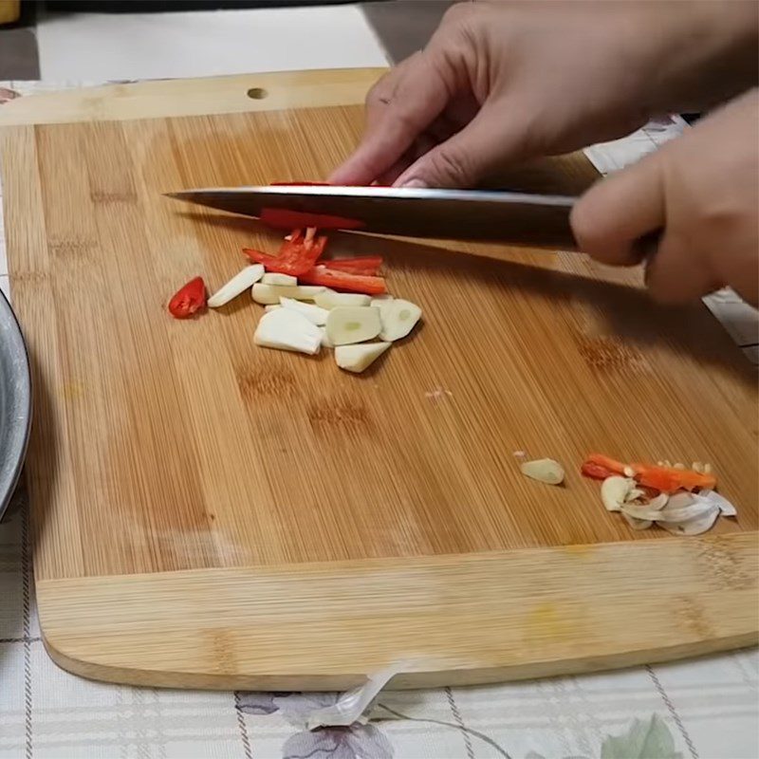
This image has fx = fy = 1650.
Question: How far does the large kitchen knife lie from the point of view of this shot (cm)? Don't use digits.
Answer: Seventy-five centimetres

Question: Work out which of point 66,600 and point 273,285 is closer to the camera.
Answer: Point 66,600

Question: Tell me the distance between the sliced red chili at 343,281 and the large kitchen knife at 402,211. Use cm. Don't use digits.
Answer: Four centimetres

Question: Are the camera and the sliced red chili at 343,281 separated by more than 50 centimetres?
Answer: Yes

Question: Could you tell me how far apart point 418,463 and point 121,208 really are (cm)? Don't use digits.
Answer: Twenty centimetres

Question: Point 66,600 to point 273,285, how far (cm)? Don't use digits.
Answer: Nineteen centimetres

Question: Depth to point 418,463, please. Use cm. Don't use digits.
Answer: Sixty-seven centimetres

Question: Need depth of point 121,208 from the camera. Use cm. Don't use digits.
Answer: Seventy-seven centimetres

